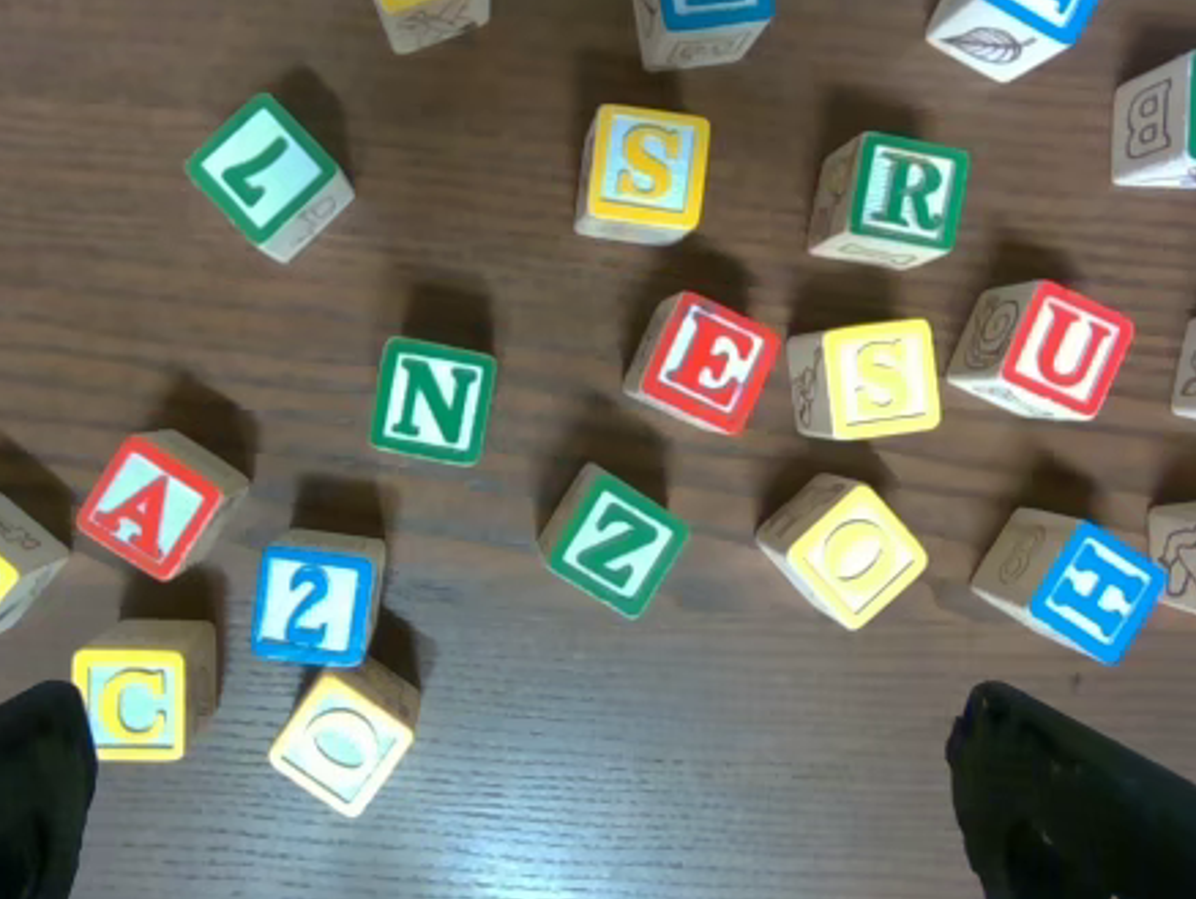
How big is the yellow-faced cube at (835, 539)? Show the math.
Physical size ≈ 3.6 cm
Opposite edges: (798, 497), (888, 600)
Apparent size = √((888 − 798)² + (600 − 497)²) = 137 px
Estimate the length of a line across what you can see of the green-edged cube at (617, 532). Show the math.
Physical size ≈ 2.9 cm
Opposite edges: (583, 588), (641, 495)
Apparent size = √((641 − 583)² + (588 − 495)²) = 110 px
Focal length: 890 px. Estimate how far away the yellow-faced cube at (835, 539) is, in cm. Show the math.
Depth = focal length × physical size ÷ apparent size = 890 × 3.6 ÷ 137 = 23.4 cm
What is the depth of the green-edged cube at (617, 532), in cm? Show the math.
Depth = focal length × physical size ÷ apparent size = 890 × 2.9 ÷ 110 = 23.5 cm
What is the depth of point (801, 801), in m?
0.272
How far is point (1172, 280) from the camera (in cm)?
27.1
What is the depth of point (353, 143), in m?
0.260
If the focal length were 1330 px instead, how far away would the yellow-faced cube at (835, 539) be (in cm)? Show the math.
Depth = focal length × physical size ÷ apparent size = 1330 × 3.6 ÷ 137 = 34.9 cm
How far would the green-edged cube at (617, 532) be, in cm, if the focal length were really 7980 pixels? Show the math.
Depth = focal length × physical size ÷ apparent size = 7980 × 2.9 ÷ 110 = 210.4 cm
